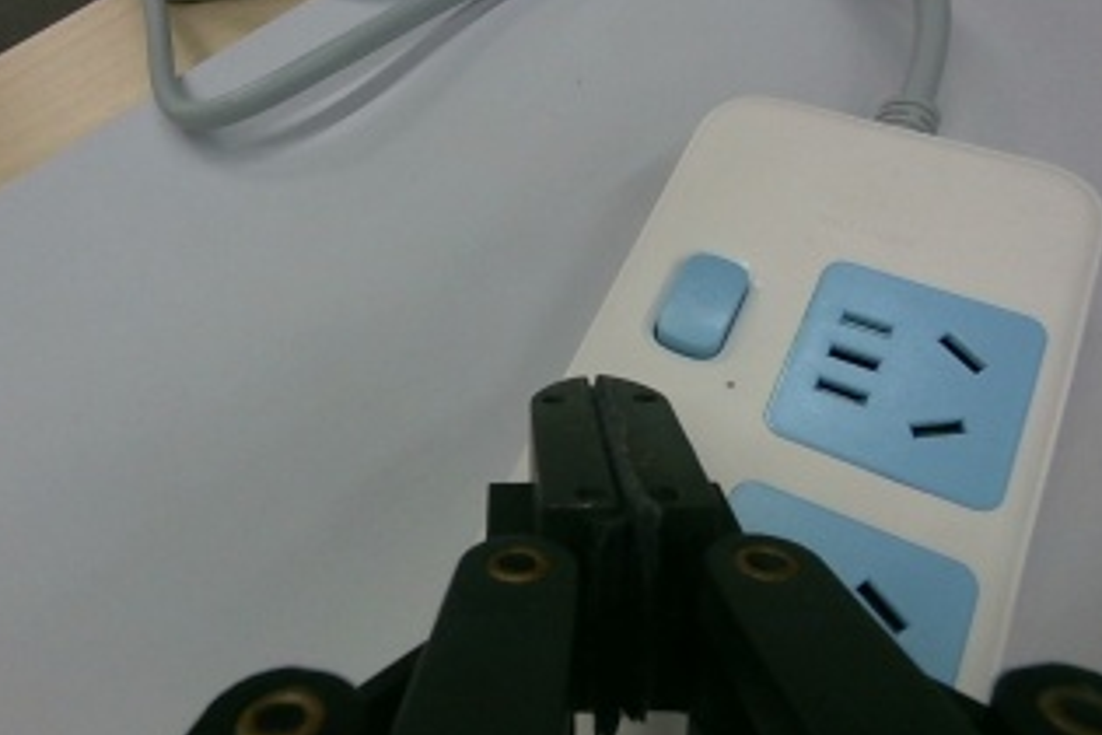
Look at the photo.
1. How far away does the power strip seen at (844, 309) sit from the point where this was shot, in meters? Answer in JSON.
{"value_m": 0.124}
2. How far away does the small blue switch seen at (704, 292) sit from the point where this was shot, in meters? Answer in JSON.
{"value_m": 0.127}
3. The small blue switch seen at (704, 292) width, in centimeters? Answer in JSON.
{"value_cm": 1.2}
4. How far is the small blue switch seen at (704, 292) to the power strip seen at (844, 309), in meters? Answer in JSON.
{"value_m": 0.023}
